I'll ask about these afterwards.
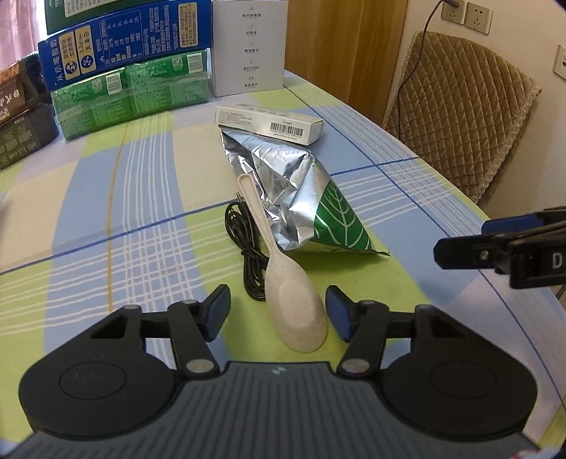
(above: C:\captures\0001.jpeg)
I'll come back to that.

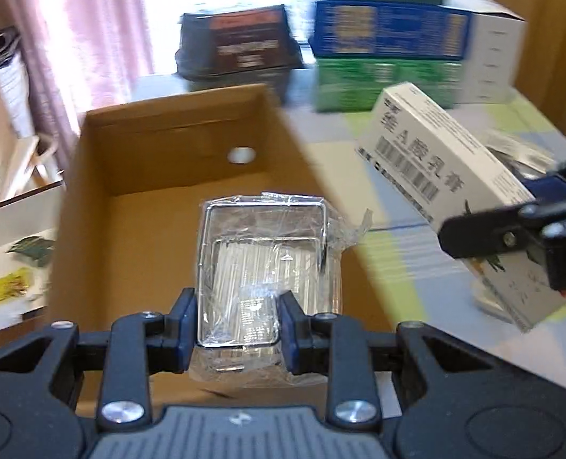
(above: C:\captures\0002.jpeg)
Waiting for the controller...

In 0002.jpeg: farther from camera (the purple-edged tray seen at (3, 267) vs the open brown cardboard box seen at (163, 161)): purple-edged tray
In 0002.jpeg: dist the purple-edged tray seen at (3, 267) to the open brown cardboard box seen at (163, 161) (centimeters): 53.3
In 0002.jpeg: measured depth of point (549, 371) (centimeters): 31.1
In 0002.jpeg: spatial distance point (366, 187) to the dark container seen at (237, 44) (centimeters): 26.1
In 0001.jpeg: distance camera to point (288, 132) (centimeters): 26.9
